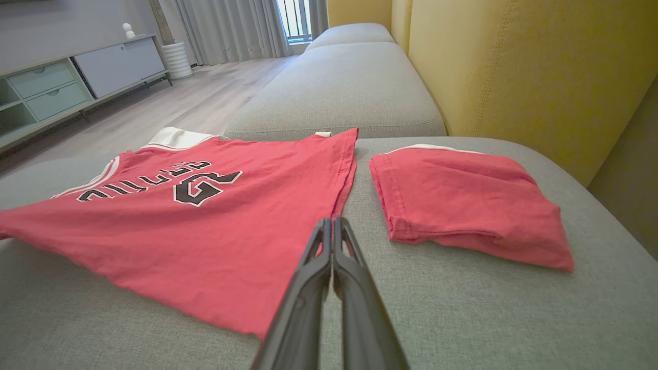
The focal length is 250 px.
Prompt: Give me the range from the camera to the low cabinet at pixel 77,77.
Options: 3271 mm | 1781 mm
Response: 1781 mm

Prompt: Please verify whether the lens is less than 200 mm from the surface at 321,197.
Options: No | Yes
Response: No

Prompt: From the camera's point of view, is the surface at 608,151 or the surface at 200,81 farther away?
Options: the surface at 608,151 | the surface at 200,81
Response: the surface at 200,81

Prompt: Of the surface at 175,54 and the surface at 459,142, which is a longer way from the camera?
Options: the surface at 459,142 | the surface at 175,54
Response: the surface at 175,54

Prompt: does the surface at 260,38 sit further than 5400 mm away from the lens
Options: No | Yes
Response: No

Prompt: What's the depth of the surface at 134,316 in this frame?
Options: 1087 mm | 622 mm | 204 mm | 356 mm
Response: 204 mm

Prompt: How far would I have to move to get from the surface at 134,316 to the low cabinet at pixel 77,77 in a straight line?
Options: 637 mm | 1275 mm | 2554 mm
Response: 2554 mm

Prompt: What distance is there between the surface at 459,142 and the surface at 321,197?
Options: 267 mm | 1249 mm | 578 mm
Response: 267 mm

